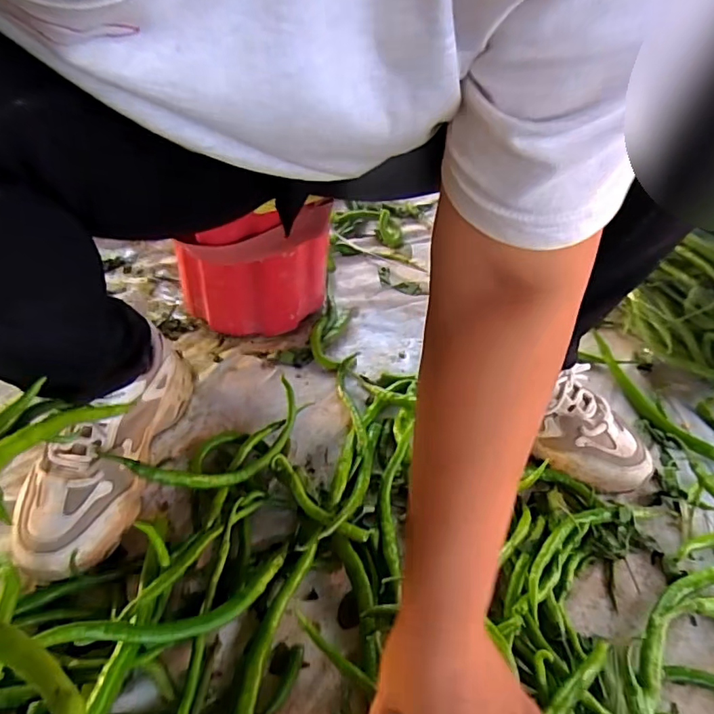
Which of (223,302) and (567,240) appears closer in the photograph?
(567,240)

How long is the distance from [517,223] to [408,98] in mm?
81

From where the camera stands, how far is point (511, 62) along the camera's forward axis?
21.6 centimetres

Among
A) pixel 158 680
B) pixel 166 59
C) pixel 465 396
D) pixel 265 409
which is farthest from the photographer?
pixel 265 409

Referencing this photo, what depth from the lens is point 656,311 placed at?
0.68m

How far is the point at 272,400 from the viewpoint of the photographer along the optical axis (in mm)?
610

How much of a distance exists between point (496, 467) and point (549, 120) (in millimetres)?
193

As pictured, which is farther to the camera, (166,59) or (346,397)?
(346,397)

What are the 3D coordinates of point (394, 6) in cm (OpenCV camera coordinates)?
(1.4, -13.4, 20.5)

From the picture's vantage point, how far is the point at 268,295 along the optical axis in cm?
64.2

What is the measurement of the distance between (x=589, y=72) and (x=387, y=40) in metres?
0.08

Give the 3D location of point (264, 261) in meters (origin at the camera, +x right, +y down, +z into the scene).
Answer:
(-0.106, -0.109, 0.614)

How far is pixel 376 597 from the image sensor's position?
1.514 feet

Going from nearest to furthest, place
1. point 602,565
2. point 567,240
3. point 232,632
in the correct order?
point 567,240
point 232,632
point 602,565

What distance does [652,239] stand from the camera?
43.6 centimetres

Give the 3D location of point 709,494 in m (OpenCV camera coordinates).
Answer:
(0.365, 0.143, 0.552)

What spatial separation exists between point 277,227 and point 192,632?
379mm

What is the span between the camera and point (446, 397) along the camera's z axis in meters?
0.33

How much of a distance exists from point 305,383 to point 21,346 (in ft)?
1.14

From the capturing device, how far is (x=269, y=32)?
20.3 cm

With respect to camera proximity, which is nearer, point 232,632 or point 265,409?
point 232,632

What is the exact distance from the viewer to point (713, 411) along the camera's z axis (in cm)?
65.9

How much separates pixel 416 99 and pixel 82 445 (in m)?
0.40
